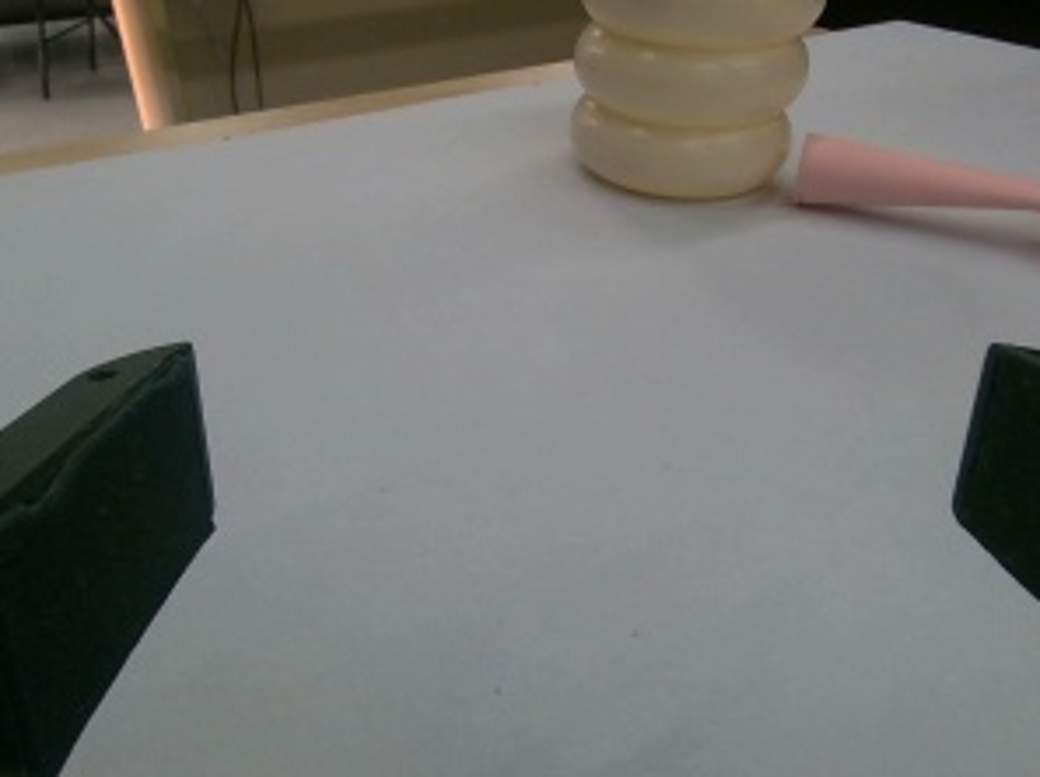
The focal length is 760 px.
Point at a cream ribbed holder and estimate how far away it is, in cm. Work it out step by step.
Location: (705, 5)
Edges: (575, 60), (806, 72)
Apparent size = √((806 - 575)² + (72 - 60)²) = 231 px
Real size ≈ 9.7 cm
Depth = focal length · real size / apparent size = 760 · 9.7 / 231 = 31.9 cm
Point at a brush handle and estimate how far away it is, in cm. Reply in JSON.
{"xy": [852, 173], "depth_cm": 32.1}
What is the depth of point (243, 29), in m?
1.413
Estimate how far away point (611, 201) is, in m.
0.341
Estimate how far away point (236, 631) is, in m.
0.159
